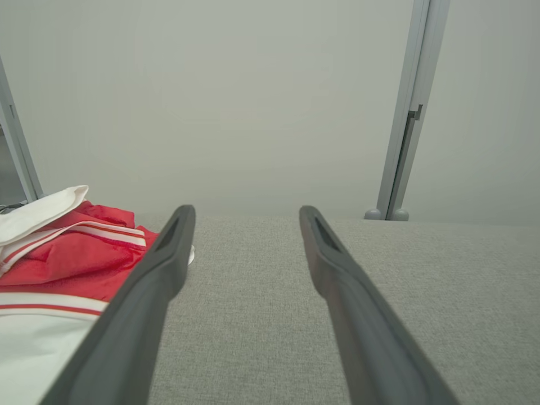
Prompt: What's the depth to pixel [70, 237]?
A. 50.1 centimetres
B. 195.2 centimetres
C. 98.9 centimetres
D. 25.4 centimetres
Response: D

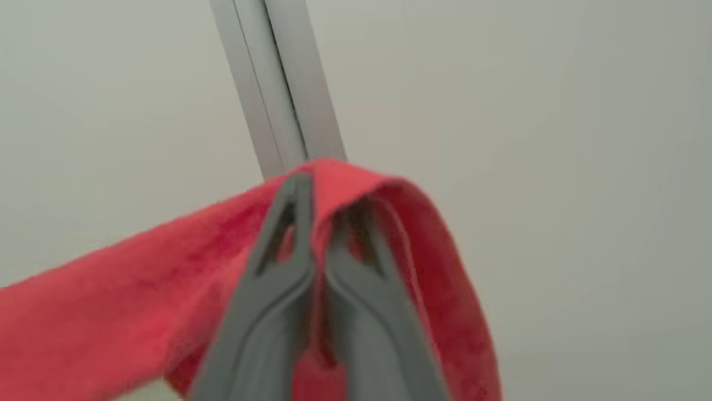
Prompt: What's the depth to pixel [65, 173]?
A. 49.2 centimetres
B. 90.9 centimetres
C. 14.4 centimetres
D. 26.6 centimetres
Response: A

